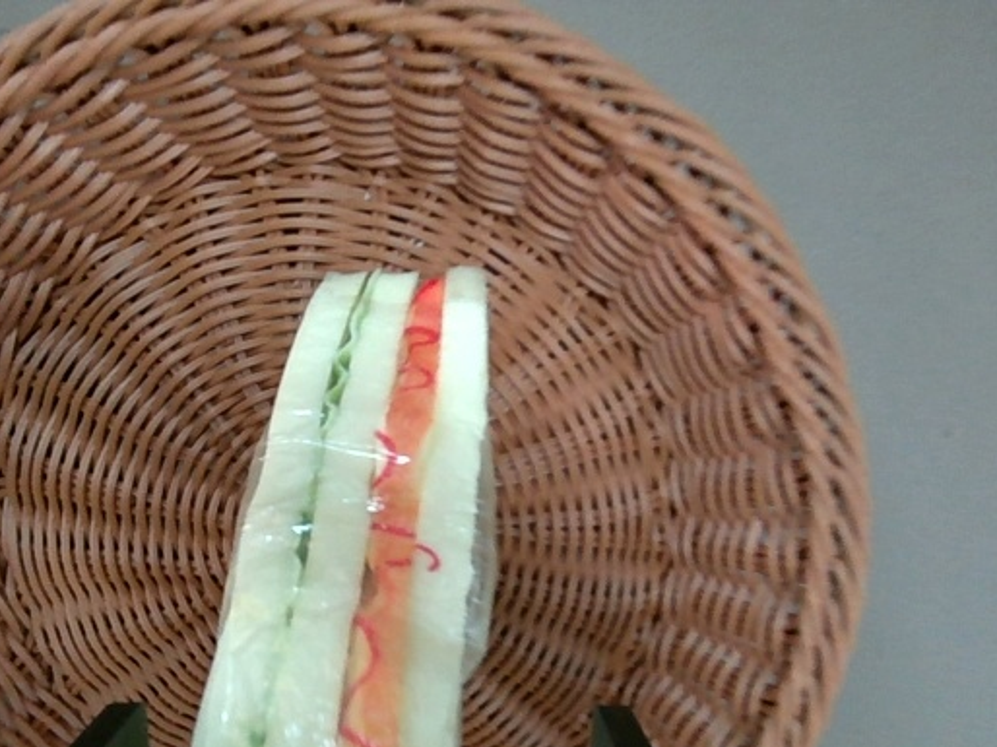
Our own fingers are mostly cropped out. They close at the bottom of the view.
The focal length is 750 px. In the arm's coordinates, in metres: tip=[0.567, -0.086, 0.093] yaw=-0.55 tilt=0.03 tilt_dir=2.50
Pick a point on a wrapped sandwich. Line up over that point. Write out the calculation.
Wrapped sandwich: at (350, 621)
Spot straight below the gripper: (376, 716)
Error right in the image ≈ -0.003 m
Error up in the image ≈ 0.026 m
Image right, in the arm's axes = (cos(yaw), sin(yaw)) = (cos(-0.55), sin(-0.55)) = (0.853, -0.523)
Image up, in the arm's axes = (-sin(yaw), cos(yaw)) = (0.523, 0.853)
Move = error right × image right + error up × image up = -0.003 × (0.853, -0.523) + 0.026 × (0.523, 0.853) = (0.011, 0.024) m
Target = tip + move = (0.567, -0.086) + (0.011, 0.024) = (0.578, -0.062) m
Distance to move = √(0.011² + 0.024²) = 0.026 m
Lined up to begin with (within 0.02 m)? 0.026 ≥ 0.02, so no
